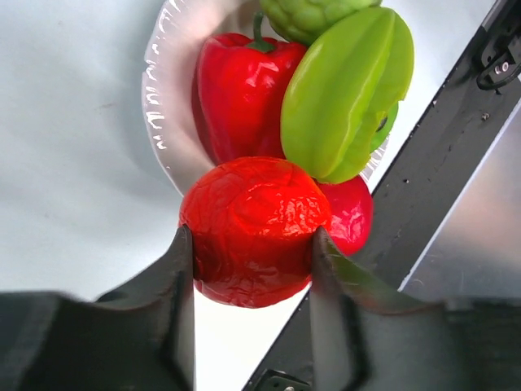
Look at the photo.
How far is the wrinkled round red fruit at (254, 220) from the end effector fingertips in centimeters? ~2.9 cm
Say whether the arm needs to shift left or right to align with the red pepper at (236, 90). Left
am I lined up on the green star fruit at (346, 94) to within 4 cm No
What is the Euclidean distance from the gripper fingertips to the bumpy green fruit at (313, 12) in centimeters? ~12.2 cm
